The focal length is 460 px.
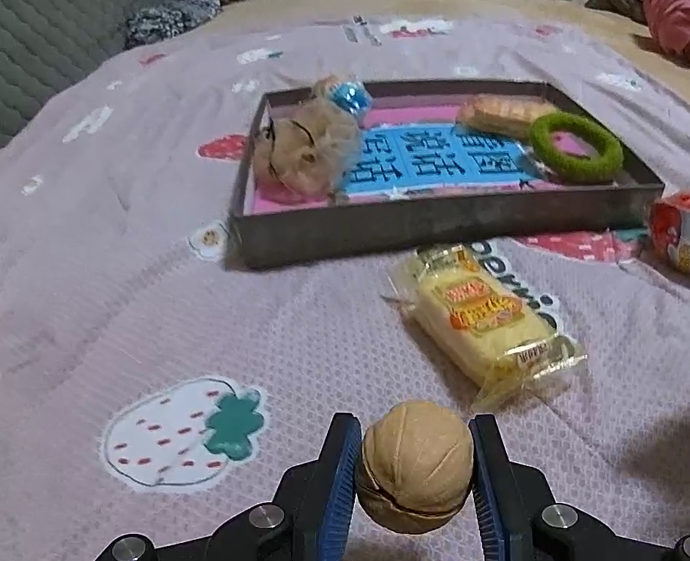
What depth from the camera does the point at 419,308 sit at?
227 mm

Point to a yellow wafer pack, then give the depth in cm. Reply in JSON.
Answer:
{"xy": [490, 323], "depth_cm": 19.4}

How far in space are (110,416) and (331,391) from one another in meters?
0.109

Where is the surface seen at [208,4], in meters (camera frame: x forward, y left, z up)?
(1.221, 0.453, 0.846)

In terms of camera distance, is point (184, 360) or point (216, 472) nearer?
point (216, 472)

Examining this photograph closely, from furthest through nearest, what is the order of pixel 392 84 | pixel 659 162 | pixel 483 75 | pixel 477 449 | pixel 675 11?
1. pixel 675 11
2. pixel 483 75
3. pixel 392 84
4. pixel 659 162
5. pixel 477 449

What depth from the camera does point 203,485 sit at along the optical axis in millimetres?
169

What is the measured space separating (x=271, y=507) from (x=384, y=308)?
6.80 inches

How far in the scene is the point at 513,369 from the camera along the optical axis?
0.576ft

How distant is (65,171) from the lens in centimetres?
41.1

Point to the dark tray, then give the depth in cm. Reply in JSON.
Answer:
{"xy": [441, 232], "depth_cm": 29.0}

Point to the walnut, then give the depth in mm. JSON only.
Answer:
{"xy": [416, 479], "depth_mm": 93}

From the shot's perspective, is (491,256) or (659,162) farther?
(659,162)

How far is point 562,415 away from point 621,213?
18.6cm

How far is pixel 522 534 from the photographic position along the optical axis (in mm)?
70

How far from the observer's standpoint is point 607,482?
0.486 feet

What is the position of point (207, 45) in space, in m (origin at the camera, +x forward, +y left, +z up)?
(0.747, 0.263, 0.423)

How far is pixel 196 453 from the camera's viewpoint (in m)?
0.181

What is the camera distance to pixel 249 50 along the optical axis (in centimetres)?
67.6

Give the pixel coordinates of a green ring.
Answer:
(577, 158)

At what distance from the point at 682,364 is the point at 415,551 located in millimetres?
159

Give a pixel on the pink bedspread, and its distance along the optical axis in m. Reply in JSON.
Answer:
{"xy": [50, 319], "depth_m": 0.250}
